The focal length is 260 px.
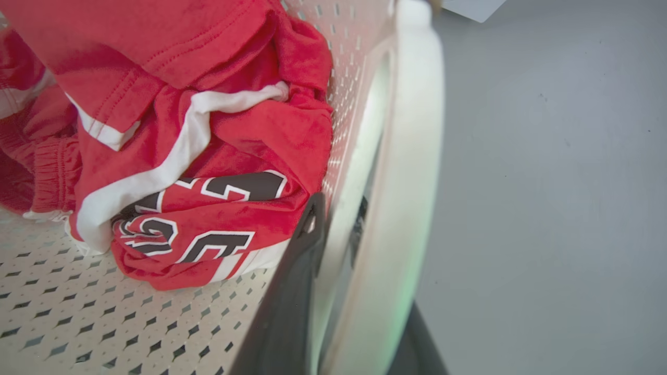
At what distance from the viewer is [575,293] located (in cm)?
42.3

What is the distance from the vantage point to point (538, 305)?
41.9 cm

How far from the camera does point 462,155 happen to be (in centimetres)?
44.4

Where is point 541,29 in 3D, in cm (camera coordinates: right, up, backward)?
(39.5, 29.3, -46.1)

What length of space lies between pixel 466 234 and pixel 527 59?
13.50 inches

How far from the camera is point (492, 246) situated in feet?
1.409

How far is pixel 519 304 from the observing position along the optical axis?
1.363ft

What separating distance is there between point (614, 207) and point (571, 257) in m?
0.129

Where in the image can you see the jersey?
(208,156)

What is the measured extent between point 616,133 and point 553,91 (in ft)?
0.494

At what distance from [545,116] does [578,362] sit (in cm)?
38.9

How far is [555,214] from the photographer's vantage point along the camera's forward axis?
1.444ft

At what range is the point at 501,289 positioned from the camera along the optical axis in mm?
405

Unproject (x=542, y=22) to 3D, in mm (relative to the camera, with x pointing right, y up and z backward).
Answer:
(398, 308, -462)

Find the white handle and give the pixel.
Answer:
[411,171]

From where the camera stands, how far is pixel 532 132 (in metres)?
0.453
